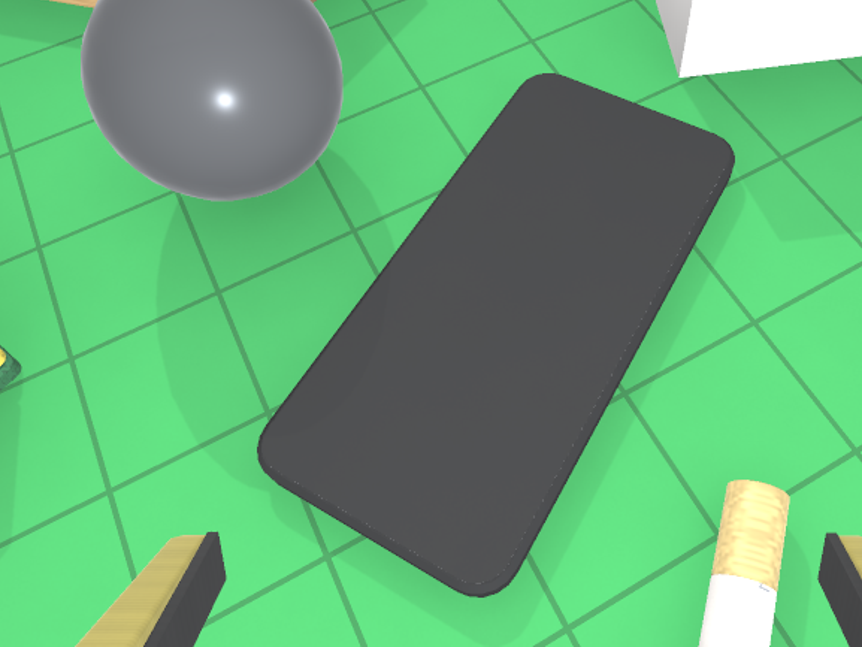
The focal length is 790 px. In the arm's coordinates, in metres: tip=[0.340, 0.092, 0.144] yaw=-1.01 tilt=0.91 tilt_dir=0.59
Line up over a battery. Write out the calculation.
Battery: pixel (746, 567)
Where the gripper would land, going straight down: (535, 614)
Error right in the image ~ 0.046 m
Error up in the image ~ 0.008 m
Image right, in the arm's axes = (cos(yaw), sin(yaw)) = (cos(-1.01), sin(-1.01)) = (0.532, -0.847)
Image up, in the arm's axes = (-sin(yaw), cos(yaw)) = (0.847, 0.532)
Move = error right * image right + error up * image up = 0.046 * (0.532, -0.847) + 0.008 * (0.847, 0.532) = (0.031, -0.035) m
New position = tip + move = (0.340, 0.092) + (0.031, -0.035) = (0.371, 0.057) m
Length of the move = sqrt(0.031**2 + (-0.035)**2) = 0.047 m
Lined up to begin with (within 0.02 m)? 0.047 >= 0.02, so no
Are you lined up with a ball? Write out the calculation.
Ball: pixel (211, 73)
Where the gripper would land, going straight down: (535, 614)
Error right in the image ~ -0.074 m
Error up in the image ~ 0.114 m
Image right, in the arm's axes = (cos(yaw), sin(yaw)) = (cos(-1.01), sin(-1.01)) = (0.532, -0.847)
Image up, in the arm's axes = (-sin(yaw), cos(yaw)) = (0.847, 0.532)
Move = error right * image right + error up * image up = -0.074 * (0.532, -0.847) + 0.114 * (0.847, 0.532) = (0.057, 0.123) m
New position = tip + move = (0.340, 0.092) + (0.057, 0.123) = (0.397, 0.215) m
Length of the move = sqrt(0.057**2 + 0.123**2) = 0.136 m
Lined up (within 0.02 m)? 0.136 >= 0.02, so no
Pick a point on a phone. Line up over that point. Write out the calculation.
Phone: pixel (499, 332)
Where the gripper would land, going straight down: (535, 614)
Error right in the image ~ -0.008 m
Error up in the image ~ 0.068 m
Image right, in the arm's axes = (cos(yaw), sin(yaw)) = (cos(-1.01), sin(-1.01)) = (0.532, -0.847)
Image up, in the arm's axes = (-sin(yaw), cos(yaw)) = (0.847, 0.532)
Move = error right * image right + error up * image up = -0.008 * (0.532, -0.847) + 0.068 * (0.847, 0.532) = (0.053, 0.043) m
New position = tip + move = (0.340, 0.092) + (0.053, 0.043) = (0.393, 0.135) m
Length of the move = sqrt(0.053**2 + 0.043**2) = 0.068 m
Lined up to begin with (within 0.02 m)? 0.068 >= 0.02, so no
